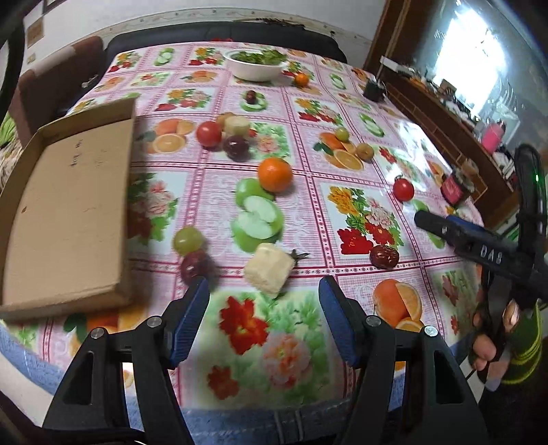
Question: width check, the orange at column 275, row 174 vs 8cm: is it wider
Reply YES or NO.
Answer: NO

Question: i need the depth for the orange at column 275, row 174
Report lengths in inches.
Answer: about 7.8in

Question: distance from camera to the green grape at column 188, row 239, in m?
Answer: about 0.153m

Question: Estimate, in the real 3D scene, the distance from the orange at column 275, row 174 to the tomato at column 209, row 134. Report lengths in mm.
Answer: about 98mm

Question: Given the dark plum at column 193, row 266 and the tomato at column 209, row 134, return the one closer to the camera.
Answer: the dark plum

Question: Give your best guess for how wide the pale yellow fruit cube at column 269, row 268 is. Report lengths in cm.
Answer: about 2.9cm

